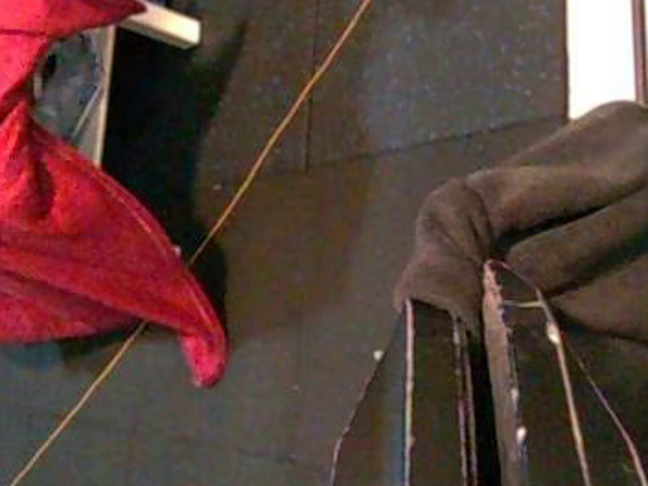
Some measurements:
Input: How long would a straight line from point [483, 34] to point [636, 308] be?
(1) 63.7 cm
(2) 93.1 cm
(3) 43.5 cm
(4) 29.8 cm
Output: (2)
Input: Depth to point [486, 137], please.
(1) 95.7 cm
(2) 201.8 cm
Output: (1)
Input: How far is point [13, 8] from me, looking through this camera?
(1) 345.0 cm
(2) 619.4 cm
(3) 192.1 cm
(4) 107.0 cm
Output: (4)
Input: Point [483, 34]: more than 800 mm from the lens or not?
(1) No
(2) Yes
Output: (2)
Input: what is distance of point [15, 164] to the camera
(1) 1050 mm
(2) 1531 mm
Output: (1)
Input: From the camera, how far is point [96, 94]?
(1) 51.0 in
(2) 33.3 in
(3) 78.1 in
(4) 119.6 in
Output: (1)
